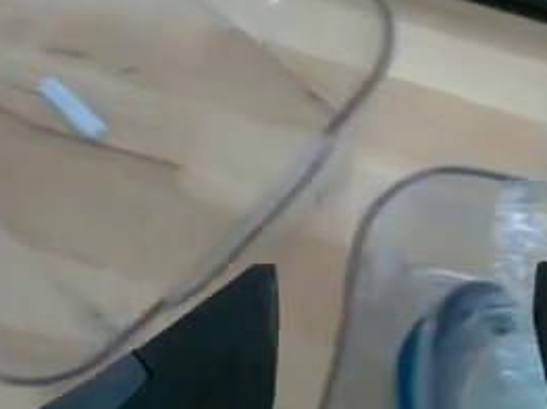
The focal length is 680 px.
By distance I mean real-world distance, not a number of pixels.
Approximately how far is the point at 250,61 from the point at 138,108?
2.33 inches

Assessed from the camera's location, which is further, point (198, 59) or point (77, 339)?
point (198, 59)

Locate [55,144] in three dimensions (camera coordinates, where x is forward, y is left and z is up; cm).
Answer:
(33.8, 10.3, 2.9)

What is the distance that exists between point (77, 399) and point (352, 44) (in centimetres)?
29.0

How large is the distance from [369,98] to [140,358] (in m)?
0.266

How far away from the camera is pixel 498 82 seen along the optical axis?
1.049 feet

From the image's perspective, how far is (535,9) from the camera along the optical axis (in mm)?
321

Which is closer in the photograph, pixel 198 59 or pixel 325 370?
pixel 325 370

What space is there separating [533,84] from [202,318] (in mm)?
278

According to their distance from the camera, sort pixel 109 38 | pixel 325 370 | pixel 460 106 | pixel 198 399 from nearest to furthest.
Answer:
pixel 198 399 < pixel 325 370 < pixel 460 106 < pixel 109 38

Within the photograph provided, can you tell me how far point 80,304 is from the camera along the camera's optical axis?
0.315m

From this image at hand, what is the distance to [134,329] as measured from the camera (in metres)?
0.309

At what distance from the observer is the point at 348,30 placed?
0.336 meters

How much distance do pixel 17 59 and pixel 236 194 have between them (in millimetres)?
133

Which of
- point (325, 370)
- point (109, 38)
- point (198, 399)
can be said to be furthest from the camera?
point (109, 38)

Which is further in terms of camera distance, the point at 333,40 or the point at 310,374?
the point at 333,40

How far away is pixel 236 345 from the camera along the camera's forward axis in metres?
0.079

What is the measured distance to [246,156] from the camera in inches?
12.80

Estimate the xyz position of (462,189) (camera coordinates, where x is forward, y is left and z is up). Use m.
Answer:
(0.308, -0.088, 0.007)

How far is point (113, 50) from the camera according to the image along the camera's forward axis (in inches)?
13.72

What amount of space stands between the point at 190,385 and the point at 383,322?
9.32 inches

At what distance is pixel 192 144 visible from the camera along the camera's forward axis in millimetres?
330

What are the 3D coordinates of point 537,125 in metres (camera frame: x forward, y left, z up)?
(0.311, -0.127, 0.038)
